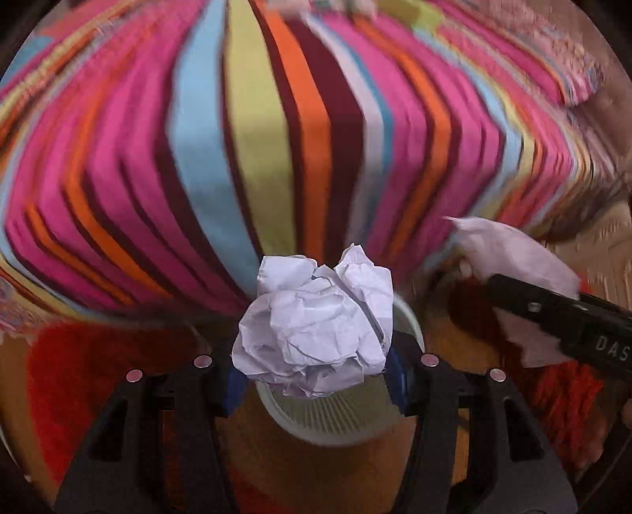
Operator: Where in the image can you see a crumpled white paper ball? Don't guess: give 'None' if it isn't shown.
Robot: (316, 323)
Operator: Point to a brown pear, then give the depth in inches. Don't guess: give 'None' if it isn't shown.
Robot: None
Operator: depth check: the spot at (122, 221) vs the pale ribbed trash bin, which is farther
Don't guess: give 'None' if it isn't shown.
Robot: pale ribbed trash bin
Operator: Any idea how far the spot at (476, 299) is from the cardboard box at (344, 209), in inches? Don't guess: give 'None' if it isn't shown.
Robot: None
